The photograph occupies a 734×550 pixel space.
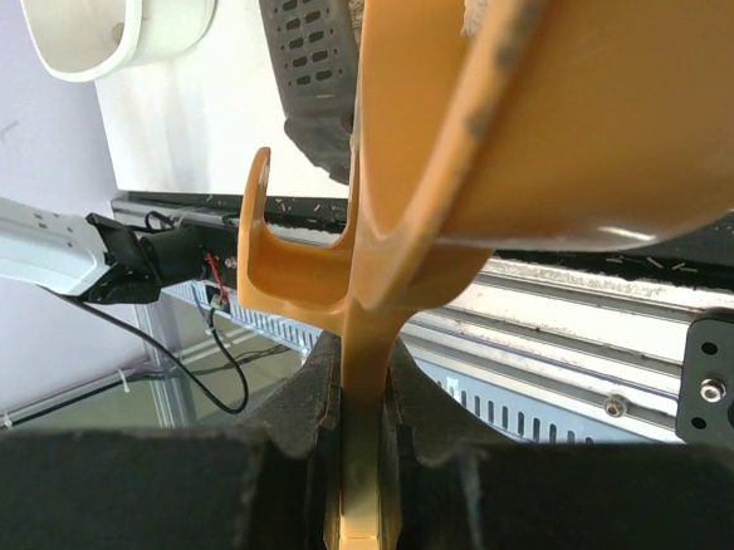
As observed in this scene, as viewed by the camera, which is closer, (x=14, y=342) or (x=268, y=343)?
(x=268, y=343)

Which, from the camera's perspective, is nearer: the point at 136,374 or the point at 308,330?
the point at 308,330

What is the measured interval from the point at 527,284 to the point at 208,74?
1.252 ft

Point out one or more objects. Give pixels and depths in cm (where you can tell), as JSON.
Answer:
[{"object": "tub", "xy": [113, 28]}, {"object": "scoop", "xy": [528, 103], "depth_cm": 6.5}]

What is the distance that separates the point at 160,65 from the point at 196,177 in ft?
0.437

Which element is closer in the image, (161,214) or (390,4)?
(390,4)

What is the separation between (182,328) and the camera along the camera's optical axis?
0.850 meters

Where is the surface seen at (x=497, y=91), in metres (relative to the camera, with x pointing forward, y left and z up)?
(0.065, -0.017, 0.024)

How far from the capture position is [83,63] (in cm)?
55.9

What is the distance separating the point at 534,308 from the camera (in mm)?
296

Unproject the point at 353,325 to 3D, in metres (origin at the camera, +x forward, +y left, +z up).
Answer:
(0.097, 0.003, -0.010)

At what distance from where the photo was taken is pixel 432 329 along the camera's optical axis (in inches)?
14.11

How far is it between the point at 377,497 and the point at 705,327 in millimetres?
192

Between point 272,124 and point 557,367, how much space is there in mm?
308

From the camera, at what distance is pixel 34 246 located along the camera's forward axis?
0.406 meters

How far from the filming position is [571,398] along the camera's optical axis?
29.1 cm

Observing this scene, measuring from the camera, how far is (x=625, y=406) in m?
0.266

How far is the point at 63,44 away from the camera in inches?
22.94
